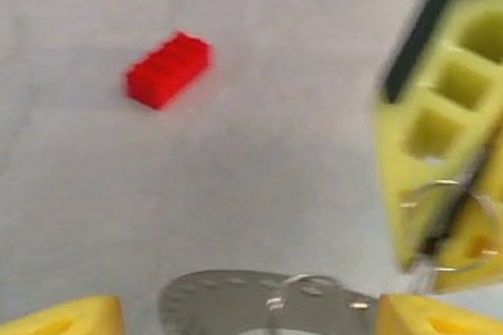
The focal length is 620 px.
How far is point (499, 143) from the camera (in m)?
0.123
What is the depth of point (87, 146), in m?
0.400
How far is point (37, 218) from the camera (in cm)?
35.3
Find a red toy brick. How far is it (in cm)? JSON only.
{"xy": [174, 65], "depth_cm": 43.4}
